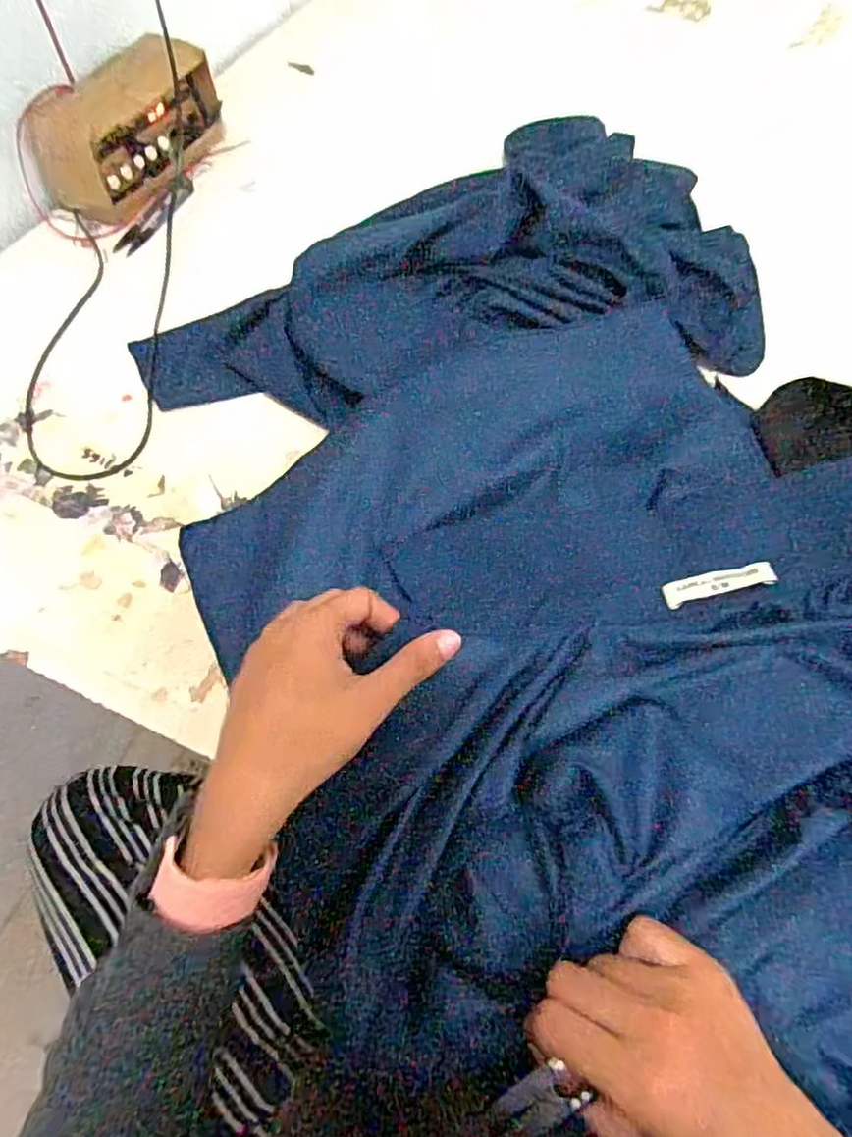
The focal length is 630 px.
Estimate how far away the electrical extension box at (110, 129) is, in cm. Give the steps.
Edges: (39, 179), (213, 79)
Physical size: about 19.3 cm
Size in pixels = sqrt((213 - 39)^2 + (179 - 79)^2) = 201 px
Distance = focal length * physical size / size in pixels = 630 * 19.3 / 201 = 60.5 cm
